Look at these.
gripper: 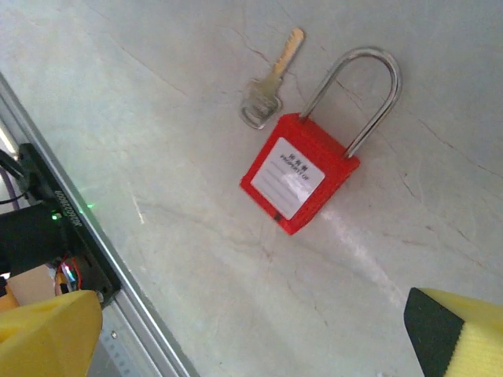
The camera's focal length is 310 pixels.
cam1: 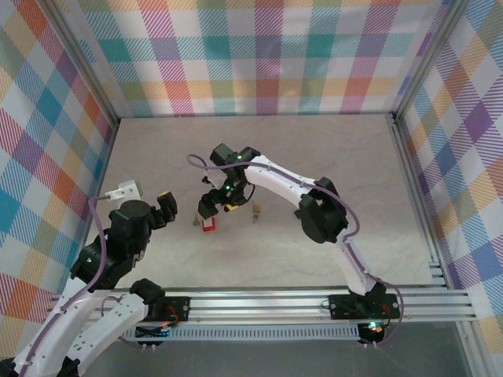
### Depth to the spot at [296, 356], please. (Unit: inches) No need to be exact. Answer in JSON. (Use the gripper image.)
{"result_in": 8}

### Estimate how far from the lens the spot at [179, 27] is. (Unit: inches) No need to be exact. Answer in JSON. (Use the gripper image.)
{"result_in": 7}

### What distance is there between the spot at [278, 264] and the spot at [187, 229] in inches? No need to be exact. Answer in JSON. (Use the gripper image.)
{"result_in": 3}

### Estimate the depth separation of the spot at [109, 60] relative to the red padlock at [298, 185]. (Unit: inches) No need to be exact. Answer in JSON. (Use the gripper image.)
{"result_in": 3}

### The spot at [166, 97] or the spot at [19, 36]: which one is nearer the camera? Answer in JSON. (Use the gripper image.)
{"result": "spot at [166, 97]"}

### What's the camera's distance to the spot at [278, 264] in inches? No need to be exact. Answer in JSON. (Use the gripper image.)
{"result_in": 7}

